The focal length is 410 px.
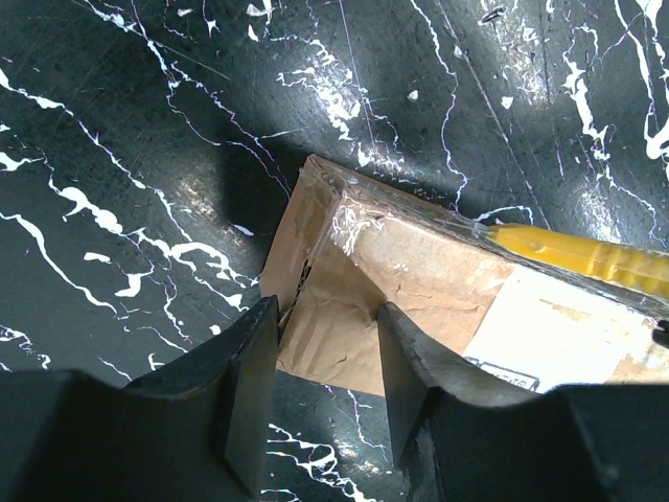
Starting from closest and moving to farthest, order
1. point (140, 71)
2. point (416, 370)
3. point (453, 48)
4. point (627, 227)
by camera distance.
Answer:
point (416, 370), point (140, 71), point (453, 48), point (627, 227)

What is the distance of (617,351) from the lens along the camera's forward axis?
0.178m

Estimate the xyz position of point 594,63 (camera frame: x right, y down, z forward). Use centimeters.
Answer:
(12.8, -9.5, 20.0)

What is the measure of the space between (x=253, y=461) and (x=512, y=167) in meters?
0.189

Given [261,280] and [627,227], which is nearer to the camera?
[261,280]

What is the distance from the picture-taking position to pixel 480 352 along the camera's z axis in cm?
16.3

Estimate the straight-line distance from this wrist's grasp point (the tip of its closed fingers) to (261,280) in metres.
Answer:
0.069

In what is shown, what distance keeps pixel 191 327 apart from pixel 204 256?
4.2cm

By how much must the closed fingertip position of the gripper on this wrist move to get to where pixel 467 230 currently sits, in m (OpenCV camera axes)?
(0.057, -0.029, 0.020)

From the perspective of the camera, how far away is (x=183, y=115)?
173mm

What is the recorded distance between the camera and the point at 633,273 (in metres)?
0.084

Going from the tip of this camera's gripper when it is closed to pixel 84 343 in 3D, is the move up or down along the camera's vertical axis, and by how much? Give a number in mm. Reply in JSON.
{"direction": "down", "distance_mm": 26}

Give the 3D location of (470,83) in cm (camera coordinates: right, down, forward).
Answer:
(6.4, -8.1, 19.2)

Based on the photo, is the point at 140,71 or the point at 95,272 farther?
the point at 95,272

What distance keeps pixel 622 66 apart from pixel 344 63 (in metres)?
0.143

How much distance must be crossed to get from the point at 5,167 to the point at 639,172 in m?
0.318

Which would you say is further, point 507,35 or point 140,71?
point 507,35

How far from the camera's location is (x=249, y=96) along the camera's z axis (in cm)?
17.5

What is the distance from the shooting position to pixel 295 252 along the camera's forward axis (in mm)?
151

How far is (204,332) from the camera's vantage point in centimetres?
21.8

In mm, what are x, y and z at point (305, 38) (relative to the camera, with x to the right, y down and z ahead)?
(-13, -91, 170)

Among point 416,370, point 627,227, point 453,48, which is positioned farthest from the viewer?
point 627,227

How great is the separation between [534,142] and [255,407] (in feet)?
0.632

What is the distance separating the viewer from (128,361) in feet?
0.711

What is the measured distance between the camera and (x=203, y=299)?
0.210 metres

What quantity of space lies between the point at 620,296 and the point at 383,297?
11.9cm

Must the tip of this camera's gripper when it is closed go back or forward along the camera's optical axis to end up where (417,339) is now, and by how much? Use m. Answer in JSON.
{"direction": "back", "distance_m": 0.047}
